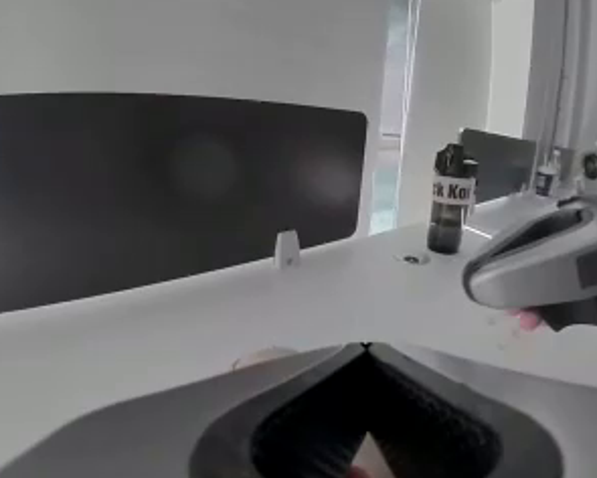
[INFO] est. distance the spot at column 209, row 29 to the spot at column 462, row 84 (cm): 101.7
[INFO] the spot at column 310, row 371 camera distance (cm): 9.6
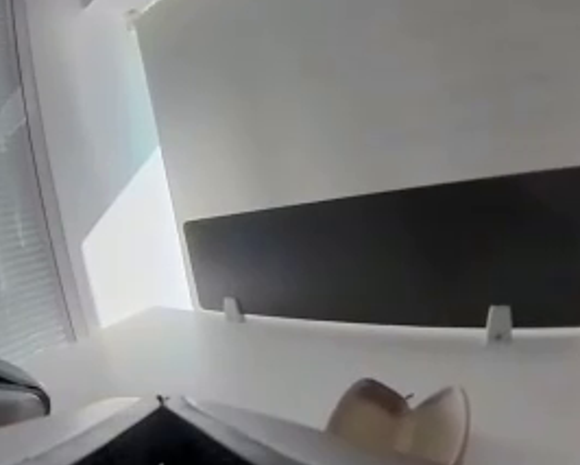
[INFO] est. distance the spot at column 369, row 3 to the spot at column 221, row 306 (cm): 77.1
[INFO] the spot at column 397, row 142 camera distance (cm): 72.0
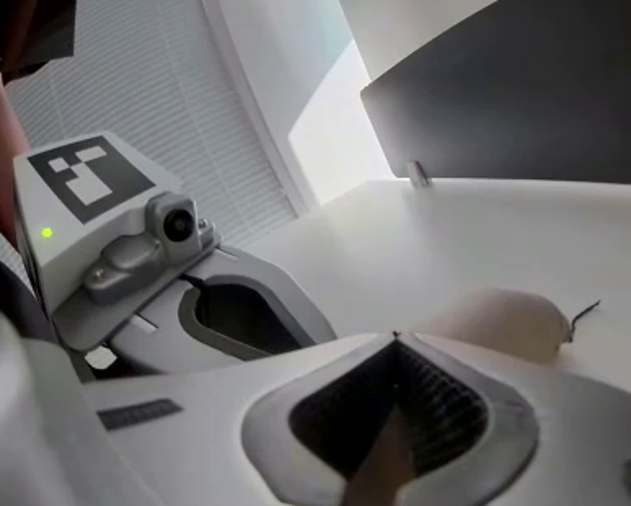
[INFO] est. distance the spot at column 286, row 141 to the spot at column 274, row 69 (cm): 23.4
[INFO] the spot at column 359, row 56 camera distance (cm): 67.8
